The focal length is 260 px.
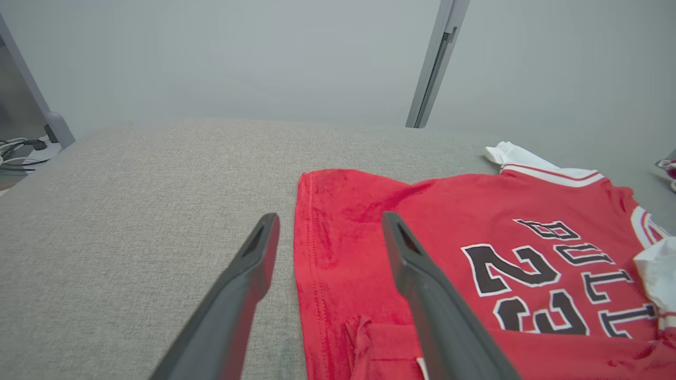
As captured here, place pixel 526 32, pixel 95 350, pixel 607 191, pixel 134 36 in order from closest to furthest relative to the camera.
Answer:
pixel 95 350
pixel 607 191
pixel 134 36
pixel 526 32

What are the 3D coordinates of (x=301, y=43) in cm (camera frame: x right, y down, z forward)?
(-8.6, -37.0, 60.3)

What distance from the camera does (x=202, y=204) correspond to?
0.247 metres

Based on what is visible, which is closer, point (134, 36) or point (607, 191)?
point (607, 191)

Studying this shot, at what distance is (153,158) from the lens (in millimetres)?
306

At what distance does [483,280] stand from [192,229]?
24.6 centimetres

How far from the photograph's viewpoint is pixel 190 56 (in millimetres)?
598

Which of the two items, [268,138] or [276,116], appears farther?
[276,116]

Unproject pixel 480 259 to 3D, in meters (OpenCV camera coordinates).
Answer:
(0.120, 0.051, 0.216)

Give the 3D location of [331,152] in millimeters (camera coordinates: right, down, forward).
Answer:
(-9, -62, 343)

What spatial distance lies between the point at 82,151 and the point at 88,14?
0.449 meters

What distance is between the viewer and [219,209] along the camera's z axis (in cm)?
24.3

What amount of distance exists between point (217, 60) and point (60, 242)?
0.552 meters

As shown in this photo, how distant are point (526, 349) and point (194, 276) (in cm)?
23.8

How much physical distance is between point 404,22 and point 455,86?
0.738ft

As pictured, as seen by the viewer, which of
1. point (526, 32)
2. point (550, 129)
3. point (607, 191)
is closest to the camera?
point (607, 191)

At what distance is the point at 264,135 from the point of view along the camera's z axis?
372 mm

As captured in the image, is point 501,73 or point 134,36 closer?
point 134,36

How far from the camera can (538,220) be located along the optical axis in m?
0.262

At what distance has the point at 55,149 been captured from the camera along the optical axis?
0.830 metres

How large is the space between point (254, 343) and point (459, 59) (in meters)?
0.768

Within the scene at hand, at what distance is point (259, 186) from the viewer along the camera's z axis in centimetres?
27.5

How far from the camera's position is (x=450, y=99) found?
0.727 meters
